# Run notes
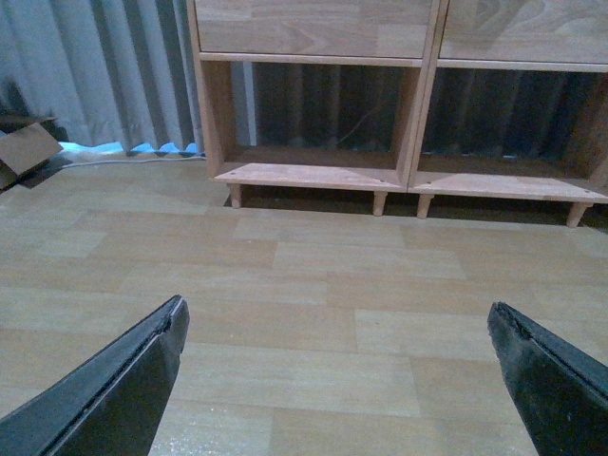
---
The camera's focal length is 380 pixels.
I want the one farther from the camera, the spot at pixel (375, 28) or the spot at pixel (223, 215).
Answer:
spot at pixel (223, 215)
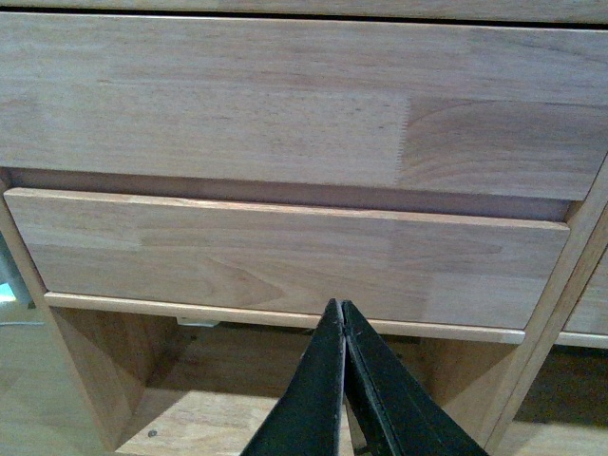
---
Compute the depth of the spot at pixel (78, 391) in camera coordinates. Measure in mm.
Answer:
548
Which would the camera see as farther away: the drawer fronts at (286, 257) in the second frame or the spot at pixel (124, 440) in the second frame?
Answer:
spot at pixel (124, 440) in the second frame
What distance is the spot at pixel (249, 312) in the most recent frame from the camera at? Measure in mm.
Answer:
427
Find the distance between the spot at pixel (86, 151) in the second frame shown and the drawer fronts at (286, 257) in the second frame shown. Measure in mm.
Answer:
210
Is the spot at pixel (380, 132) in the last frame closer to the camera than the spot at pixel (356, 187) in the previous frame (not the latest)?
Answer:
Yes.
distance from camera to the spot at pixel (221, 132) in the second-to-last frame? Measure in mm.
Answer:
1187
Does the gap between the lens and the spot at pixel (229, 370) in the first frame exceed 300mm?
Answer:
Yes.
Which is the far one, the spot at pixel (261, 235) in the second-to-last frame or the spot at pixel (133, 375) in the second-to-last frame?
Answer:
spot at pixel (261, 235) in the second-to-last frame
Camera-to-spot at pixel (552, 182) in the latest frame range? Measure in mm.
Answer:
319
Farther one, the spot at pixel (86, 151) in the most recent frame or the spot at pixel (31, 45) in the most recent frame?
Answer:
spot at pixel (86, 151) in the most recent frame
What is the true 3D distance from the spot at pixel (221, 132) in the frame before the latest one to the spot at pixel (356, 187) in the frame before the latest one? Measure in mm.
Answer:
455
